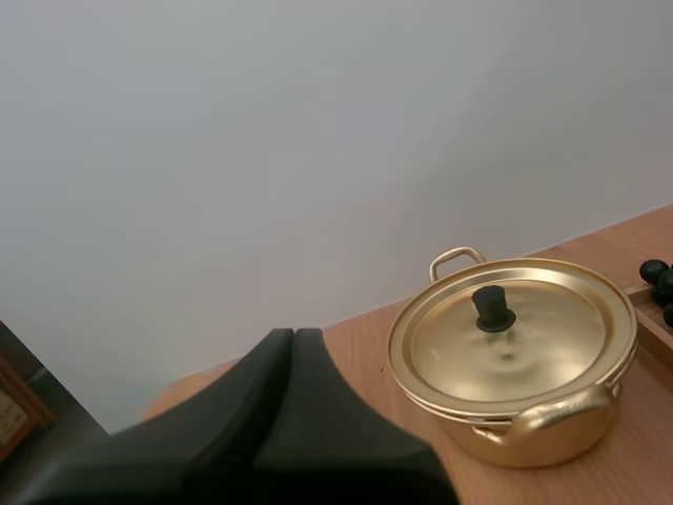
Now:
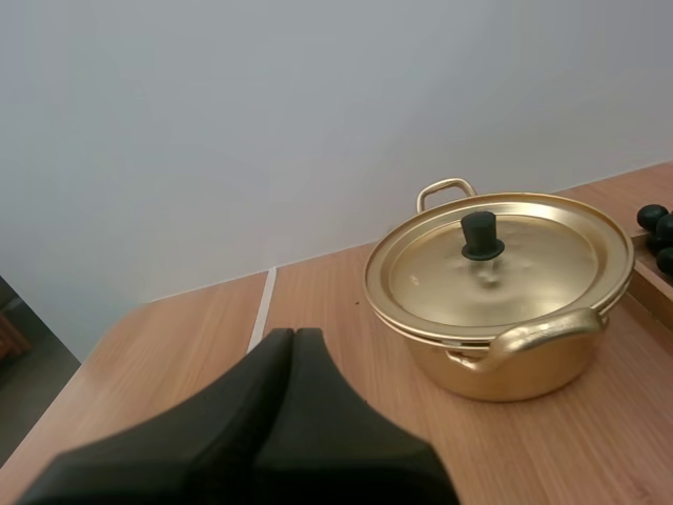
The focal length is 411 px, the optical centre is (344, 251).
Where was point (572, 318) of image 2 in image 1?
[583, 396]
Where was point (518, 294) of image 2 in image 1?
[533, 364]
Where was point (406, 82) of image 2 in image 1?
[409, 159]
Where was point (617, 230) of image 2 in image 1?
[620, 296]
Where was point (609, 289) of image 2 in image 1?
[617, 358]
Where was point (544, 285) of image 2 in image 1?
[556, 354]
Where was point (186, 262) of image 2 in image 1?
[214, 337]
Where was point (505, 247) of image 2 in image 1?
[516, 318]
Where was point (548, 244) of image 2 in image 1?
[556, 312]
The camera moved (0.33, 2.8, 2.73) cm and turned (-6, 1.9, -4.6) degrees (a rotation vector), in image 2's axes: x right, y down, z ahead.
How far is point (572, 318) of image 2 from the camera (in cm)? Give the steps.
Same point in image 1: (583, 396)
Lens distortion: small
Corrected for the turn = (583, 396) rotated by (6, -1.9, 4.6) degrees = (548, 364)
Parallax in y = 364 - 318 = 46 px
Pixels from centre = 364 - 251 = 113 px
Depth = (focal length * move down - pixels from centre * move ahead) / parallax = (411 * 2.8 - 113 * 2.73) / 46 = (1150.8 - 308.49) / 46 = 842.31 / 46 = 18.3 cm
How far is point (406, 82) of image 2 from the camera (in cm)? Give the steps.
Same point in image 1: (409, 159)
Lens distortion: small
Corrected for the turn = (409, 159) rotated by (6, -1.9, 4.6) degrees = (406, 118)
Parallax in y = 118 - 82 = 36 px
Pixels from centre = 118 - 251 = -133 px
Depth = (focal length * move down - pixels from centre * move ahead) / parallax = (411 * 2.8 - (-133) * 2.73) / 36 = (1150.8 - (-363.09)) / 36 = 1513.89 / 36 = 42.1 cm
